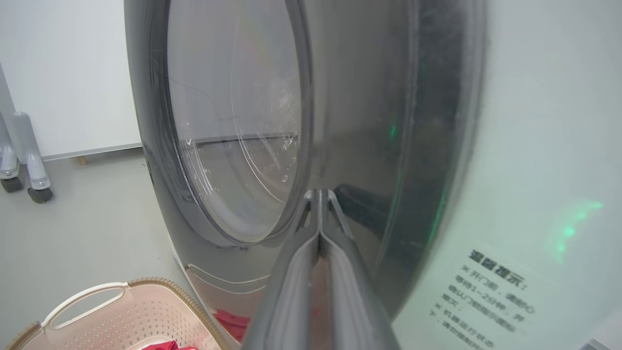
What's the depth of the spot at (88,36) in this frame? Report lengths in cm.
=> 73 centimeters
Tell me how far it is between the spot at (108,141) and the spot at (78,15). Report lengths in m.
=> 0.41 meters
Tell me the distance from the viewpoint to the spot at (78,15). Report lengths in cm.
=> 70 centimeters
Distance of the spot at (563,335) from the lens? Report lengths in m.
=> 0.08 meters
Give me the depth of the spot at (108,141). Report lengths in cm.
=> 88 centimeters
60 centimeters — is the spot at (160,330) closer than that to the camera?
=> Yep
